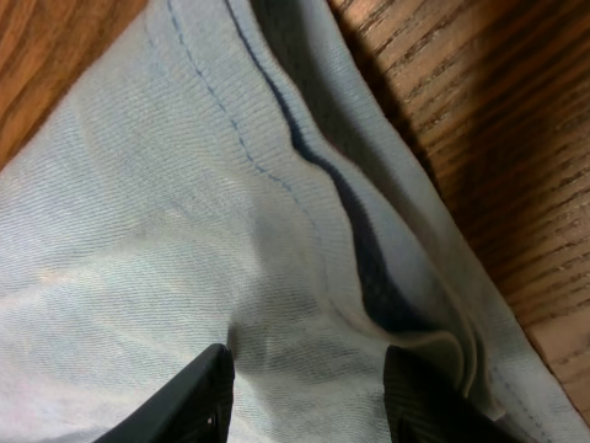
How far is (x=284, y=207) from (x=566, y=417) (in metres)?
0.082

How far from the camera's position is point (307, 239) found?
8.6cm

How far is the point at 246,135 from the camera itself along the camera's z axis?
78mm

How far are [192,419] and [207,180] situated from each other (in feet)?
0.152

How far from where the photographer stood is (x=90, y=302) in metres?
0.125

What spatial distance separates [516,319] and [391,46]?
6.1cm

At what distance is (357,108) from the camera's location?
72 mm

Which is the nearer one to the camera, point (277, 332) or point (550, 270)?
point (550, 270)

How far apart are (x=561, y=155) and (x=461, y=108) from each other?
18mm

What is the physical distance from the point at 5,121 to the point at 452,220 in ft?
0.367

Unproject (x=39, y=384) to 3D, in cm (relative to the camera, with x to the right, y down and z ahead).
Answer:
(-10.6, 6.8, 16.8)

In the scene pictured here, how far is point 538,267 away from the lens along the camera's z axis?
76 millimetres

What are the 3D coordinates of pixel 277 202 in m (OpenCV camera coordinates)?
(-0.004, -0.004, 0.084)

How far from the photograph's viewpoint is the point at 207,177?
8.6 cm

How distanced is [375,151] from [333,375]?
0.062m

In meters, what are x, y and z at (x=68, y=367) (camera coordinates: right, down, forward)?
(-0.085, 0.055, 0.152)

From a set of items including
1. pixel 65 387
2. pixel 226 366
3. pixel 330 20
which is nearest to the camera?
pixel 330 20

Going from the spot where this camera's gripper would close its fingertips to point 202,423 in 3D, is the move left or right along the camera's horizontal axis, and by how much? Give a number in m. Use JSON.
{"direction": "left", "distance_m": 0.020}

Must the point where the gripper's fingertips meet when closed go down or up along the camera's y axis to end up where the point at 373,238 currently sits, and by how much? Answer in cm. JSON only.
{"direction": "up", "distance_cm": 3.1}

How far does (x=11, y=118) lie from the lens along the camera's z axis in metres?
0.103

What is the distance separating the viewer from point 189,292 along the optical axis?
10.8 cm

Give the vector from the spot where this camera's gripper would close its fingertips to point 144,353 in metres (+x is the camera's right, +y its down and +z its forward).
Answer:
(-0.051, 0.008, 0.034)

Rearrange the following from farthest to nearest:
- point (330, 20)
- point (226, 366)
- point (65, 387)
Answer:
point (65, 387) → point (226, 366) → point (330, 20)

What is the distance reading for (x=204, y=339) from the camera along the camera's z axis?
11.5 centimetres

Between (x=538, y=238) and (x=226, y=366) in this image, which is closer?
(x=538, y=238)

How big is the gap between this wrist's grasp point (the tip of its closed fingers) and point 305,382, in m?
0.017

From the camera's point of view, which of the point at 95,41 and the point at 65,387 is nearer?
the point at 95,41
